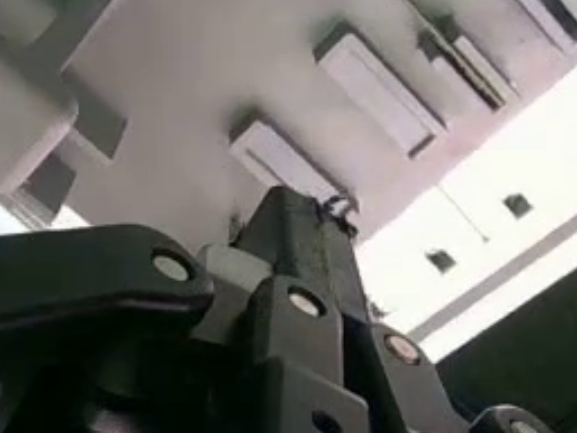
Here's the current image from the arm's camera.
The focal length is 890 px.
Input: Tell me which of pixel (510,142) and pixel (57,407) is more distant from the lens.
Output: Pixel (510,142).
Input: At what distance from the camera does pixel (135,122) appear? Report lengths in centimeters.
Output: 35.4 centimeters.
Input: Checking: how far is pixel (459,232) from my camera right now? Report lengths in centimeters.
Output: 39.0 centimeters.
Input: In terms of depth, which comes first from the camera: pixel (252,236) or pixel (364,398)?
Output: Pixel (364,398).
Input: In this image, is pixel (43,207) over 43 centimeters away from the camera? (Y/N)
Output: N.
